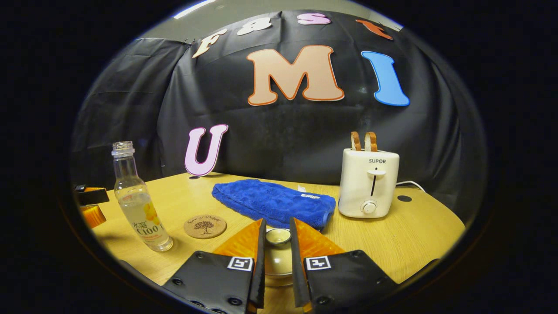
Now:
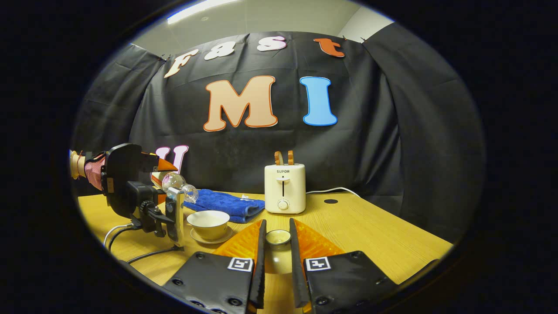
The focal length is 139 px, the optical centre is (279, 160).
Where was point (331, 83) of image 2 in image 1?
[394, 61]
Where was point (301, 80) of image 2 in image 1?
[363, 54]
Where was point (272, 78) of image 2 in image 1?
[329, 48]
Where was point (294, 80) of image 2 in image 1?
[355, 53]
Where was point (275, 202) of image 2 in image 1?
[359, 203]
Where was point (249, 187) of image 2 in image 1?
[304, 175]
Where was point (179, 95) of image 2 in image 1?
[213, 69]
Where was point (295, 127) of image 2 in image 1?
[365, 104]
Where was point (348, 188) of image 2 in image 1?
[417, 182]
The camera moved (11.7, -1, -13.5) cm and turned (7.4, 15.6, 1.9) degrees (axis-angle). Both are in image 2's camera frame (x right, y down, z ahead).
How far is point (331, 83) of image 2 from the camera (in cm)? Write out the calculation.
Same point in image 1: (394, 61)
Lens distortion: too large to triangulate
Estimated depth ≈ 62.7 cm
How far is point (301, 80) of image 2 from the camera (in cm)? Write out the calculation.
Same point in image 1: (363, 54)
Lens distortion: too large to triangulate
Estimated depth ≈ 63.8 cm
